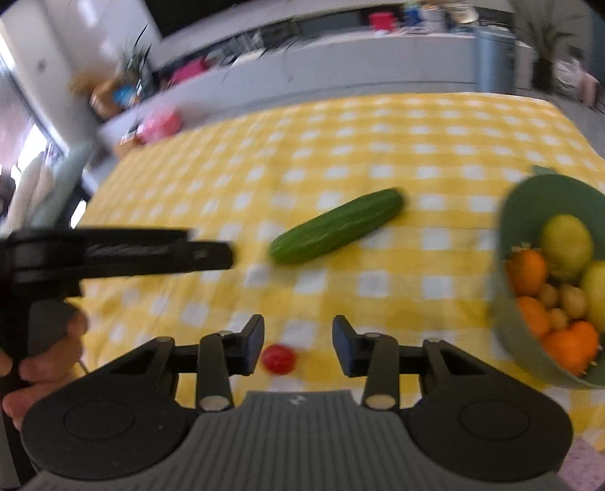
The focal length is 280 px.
Is the surface at <259, 63> less than 3300 millimeters from the camera?
A: Yes
B: No
Answer: A: Yes
I need to know: is the small red tomato at pixel <278, 358> nearer the camera than the surface at <317, 246> is?
A: No
B: Yes
Answer: B: Yes
Looking at this photo, what's the depth of the surface at <164, 63>?
A: 1647 millimeters
B: 803 millimeters
Answer: A: 1647 millimeters
